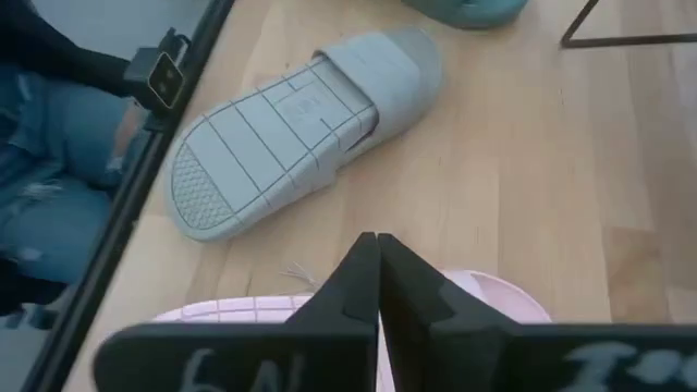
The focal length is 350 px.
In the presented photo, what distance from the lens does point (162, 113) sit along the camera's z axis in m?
0.357

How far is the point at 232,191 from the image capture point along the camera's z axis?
0.898ft

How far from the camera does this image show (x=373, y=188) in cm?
33.6

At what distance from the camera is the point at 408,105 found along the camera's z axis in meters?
0.326

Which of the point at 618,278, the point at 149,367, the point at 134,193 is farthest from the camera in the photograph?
the point at 134,193

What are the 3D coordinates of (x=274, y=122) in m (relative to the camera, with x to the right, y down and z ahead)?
(-0.060, -0.062, 0.299)

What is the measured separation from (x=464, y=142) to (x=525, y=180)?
0.067 m

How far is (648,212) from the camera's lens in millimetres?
320

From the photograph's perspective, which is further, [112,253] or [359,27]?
[359,27]

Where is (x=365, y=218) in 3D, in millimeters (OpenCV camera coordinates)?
(17, 20, 326)

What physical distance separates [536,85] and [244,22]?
1.117 feet

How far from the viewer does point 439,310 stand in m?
0.061

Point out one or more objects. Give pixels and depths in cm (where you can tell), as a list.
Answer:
- pink slide (490, 299)
- grey slide (294, 119): 30.1 cm

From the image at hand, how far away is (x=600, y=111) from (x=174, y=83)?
0.437 m

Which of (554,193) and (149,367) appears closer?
(149,367)

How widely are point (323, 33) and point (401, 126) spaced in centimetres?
16.4

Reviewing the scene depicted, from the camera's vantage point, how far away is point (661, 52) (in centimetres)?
39.1

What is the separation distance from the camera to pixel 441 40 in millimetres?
405
